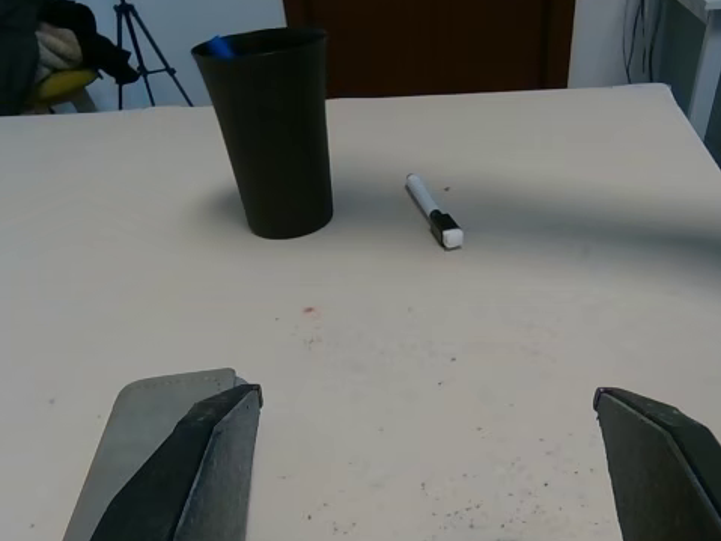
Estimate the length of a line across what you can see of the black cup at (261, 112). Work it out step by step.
Real size ≈ 13.2 cm
Opposite edges: (258, 31), (266, 237)
Size in pixels = √((266 − 258)² + (237 − 31)²) = 206 px
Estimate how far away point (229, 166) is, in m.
0.51
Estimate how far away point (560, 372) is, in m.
0.26
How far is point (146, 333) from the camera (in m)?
0.32
